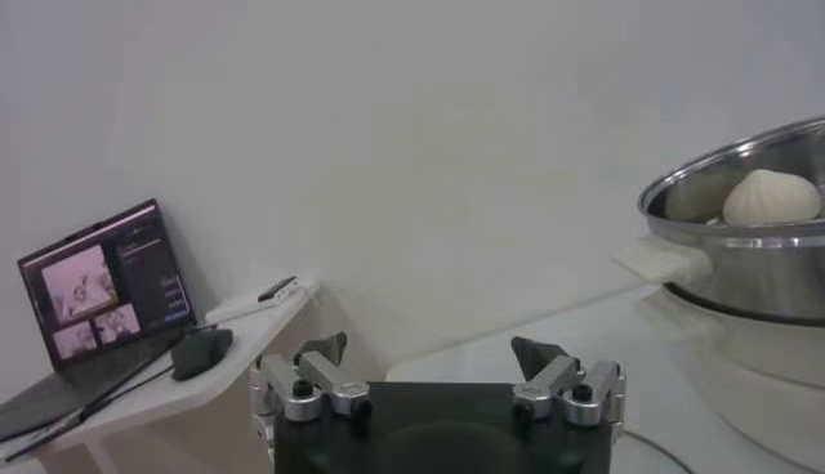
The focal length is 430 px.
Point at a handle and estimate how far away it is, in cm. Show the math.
Position in the image: (663, 262)
Edge pixels: (624, 250), (704, 275)
Size in the image = sqrt((704 - 624)^2 + (275 - 250)^2) = 84 px
Physical size ≈ 6.8 cm
Distance from the camera = focal length * physical size / size in the image = 430 * 6.8 / 84 = 34.8 cm
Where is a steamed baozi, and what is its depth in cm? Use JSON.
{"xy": [775, 197], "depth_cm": 40.8}
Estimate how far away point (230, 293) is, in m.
0.827
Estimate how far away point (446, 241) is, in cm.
73.9
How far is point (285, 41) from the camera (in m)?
0.701
